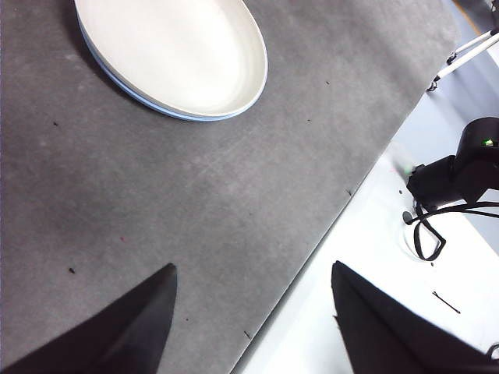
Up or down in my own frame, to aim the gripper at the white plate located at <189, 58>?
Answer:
up
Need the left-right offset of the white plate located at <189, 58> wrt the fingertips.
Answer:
left by 0.071 meters
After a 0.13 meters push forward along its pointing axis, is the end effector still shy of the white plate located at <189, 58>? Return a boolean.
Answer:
true
